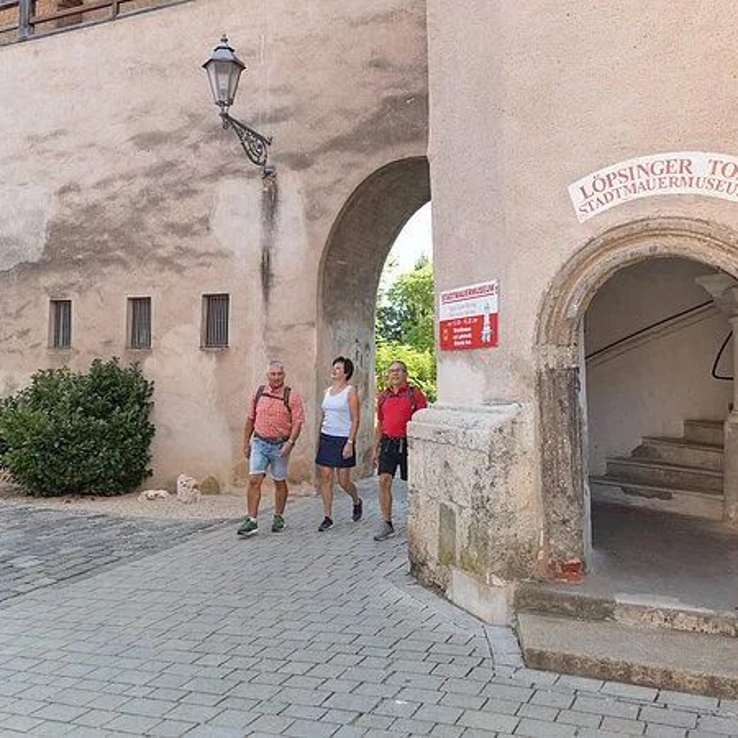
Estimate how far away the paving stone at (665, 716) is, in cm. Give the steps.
Edge pixels: (639, 712), (695, 723)
Real span ≈ 26.6 cm
Span in the image = √((695 - 639)² + (723 - 712)²) = 57 px
Focal length ≈ 760 px
Depth = focal length × real span / span in the image = 760 × 26.6 / 57 = 354.7 cm
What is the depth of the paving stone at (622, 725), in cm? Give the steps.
Edge pixels: (599, 722), (646, 732)
Real span ≈ 21.7 cm
Span in the image = √((646 - 599)² + (732 - 722)²) = 48 px
Depth = focal length × real span / span in the image = 760 × 21.7 / 48 = 343.6 cm
